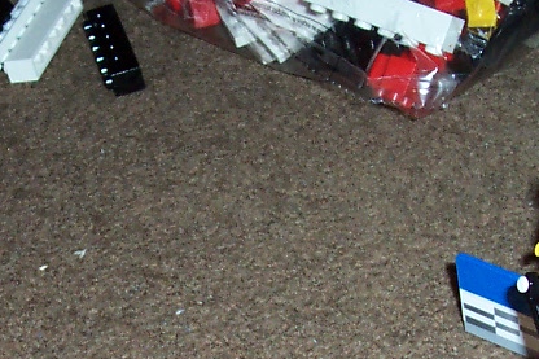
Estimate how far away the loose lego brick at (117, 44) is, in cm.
54.5
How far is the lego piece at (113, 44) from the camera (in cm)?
54.5
